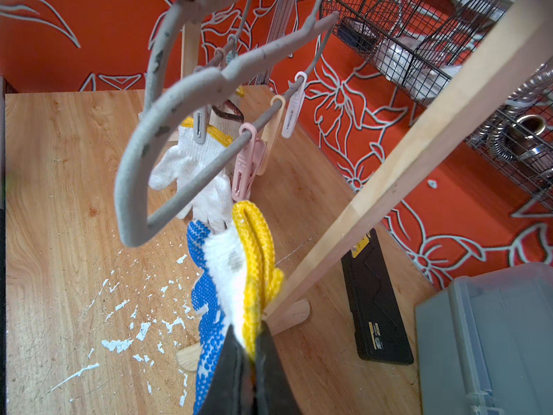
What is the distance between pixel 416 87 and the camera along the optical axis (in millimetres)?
390

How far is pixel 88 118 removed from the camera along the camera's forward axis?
1.564 ft

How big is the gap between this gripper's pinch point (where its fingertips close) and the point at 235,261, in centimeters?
2.8

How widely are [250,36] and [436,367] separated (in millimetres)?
893

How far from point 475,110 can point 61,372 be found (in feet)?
1.453

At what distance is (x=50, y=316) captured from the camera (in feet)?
0.916

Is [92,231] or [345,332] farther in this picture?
[345,332]

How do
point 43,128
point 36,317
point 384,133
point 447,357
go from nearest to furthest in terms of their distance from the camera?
1. point 36,317
2. point 447,357
3. point 43,128
4. point 384,133

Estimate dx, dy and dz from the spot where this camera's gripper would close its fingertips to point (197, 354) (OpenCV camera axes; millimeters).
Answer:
(-99, 141, 218)

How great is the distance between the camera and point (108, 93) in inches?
21.26

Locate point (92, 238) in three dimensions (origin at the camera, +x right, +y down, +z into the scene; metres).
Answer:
(-0.307, 0.047, 0.350)

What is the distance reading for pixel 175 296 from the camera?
0.352 meters

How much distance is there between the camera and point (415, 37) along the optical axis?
49.2 centimetres

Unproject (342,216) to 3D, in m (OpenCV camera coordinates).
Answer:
(0.044, 0.006, 0.166)

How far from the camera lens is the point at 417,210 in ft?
1.911

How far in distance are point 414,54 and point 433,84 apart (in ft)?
0.166

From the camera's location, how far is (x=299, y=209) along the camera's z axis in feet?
1.813

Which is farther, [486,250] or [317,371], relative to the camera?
[486,250]

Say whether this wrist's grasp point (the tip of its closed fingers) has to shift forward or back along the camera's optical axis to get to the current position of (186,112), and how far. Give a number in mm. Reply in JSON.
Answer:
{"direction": "back", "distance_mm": 33}

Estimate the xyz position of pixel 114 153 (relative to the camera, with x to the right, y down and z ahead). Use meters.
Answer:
(-0.345, -0.107, 0.451)

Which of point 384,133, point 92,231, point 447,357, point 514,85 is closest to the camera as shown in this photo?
point 514,85

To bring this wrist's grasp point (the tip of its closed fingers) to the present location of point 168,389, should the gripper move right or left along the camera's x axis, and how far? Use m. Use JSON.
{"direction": "left", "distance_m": 0.131}

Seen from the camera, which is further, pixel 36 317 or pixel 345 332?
pixel 345 332

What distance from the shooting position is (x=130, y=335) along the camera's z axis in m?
0.305

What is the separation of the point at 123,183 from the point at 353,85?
0.680 meters

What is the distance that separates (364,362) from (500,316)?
199 millimetres

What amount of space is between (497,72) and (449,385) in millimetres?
431
